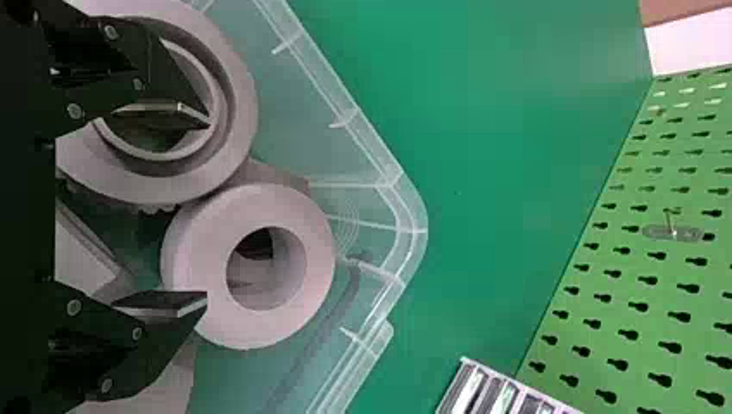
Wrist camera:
[request] Is point (358, 337) nearer to the camera than point (713, 76), or the other way round?
Options: point (713, 76) | point (358, 337)
[reply] point (358, 337)
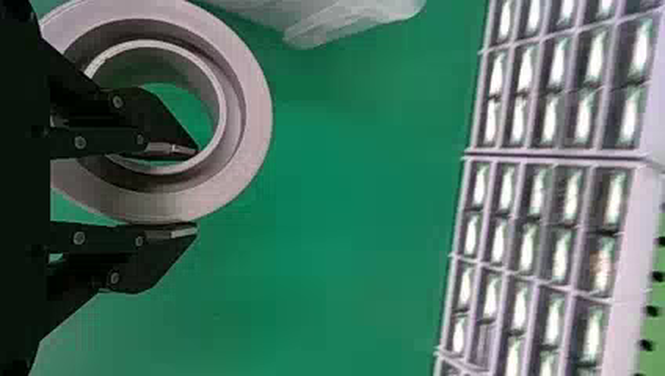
[request] Is point (563, 30) nearer to the camera than point (446, 334), or the other way round?
Options: point (563, 30) | point (446, 334)
[reply] point (563, 30)
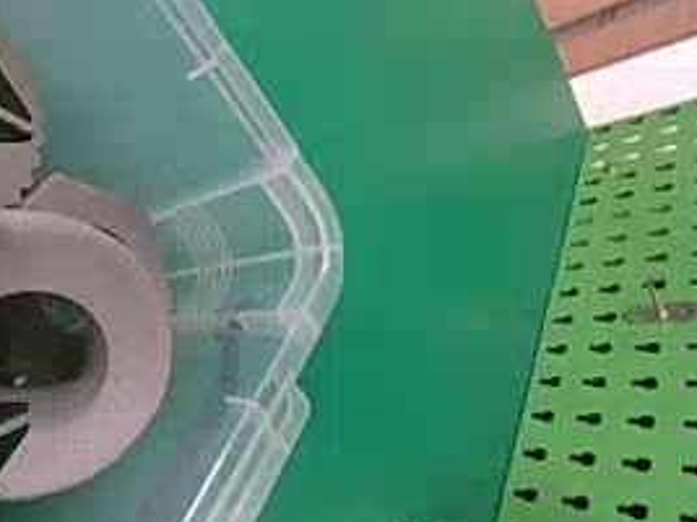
[request] Is point (669, 232) nearer to the camera than point (310, 510), or the other way round?
Options: point (310, 510) | point (669, 232)
[reply] point (310, 510)
